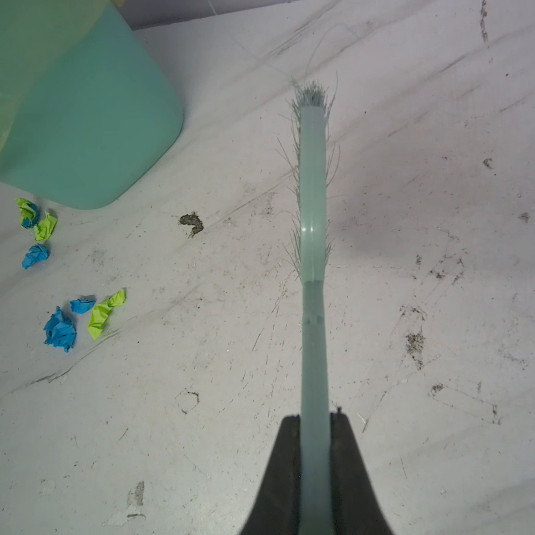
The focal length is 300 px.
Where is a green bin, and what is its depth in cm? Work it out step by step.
Position in the image: (88, 138)
Opposite edges: (30, 192), (154, 61)
Size in the image = √((154 - 30)² + (192 - 61)²) = 180 px
True size ≈ 17.1 cm
Distance = focal length · true size / size in the image = 300 · 17.1 / 180 = 28.5 cm
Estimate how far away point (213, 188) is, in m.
0.335
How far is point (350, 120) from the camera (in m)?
0.318
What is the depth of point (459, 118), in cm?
29.3
